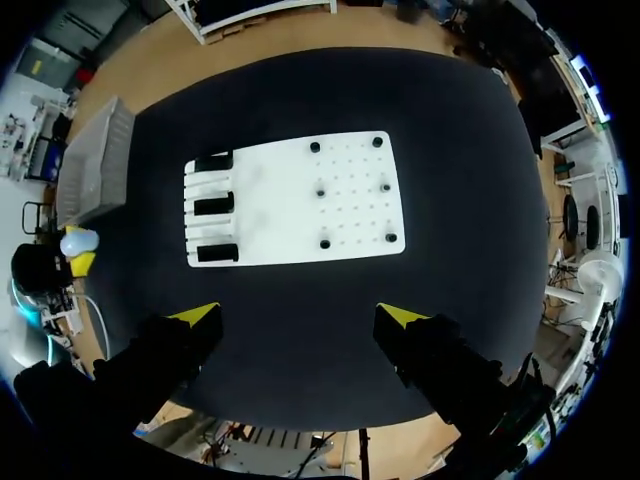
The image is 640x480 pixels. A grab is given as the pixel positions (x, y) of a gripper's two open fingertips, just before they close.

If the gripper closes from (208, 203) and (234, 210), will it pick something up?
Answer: No

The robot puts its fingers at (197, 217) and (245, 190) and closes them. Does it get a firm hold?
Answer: Yes

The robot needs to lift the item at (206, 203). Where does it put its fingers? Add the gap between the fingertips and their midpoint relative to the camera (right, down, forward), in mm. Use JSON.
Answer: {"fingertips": [[220, 191], [221, 222]], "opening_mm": 41, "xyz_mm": [-112, -35, 260]}

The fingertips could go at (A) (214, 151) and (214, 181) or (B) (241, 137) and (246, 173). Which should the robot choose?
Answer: A

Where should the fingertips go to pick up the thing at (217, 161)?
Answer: [[218, 151], [218, 180]]

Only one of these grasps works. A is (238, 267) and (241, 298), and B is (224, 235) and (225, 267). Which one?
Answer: B

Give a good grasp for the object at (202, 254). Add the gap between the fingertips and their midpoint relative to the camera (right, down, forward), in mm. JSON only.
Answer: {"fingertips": [[222, 236], [226, 267]], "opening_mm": 42, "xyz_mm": [-107, 24, 260]}

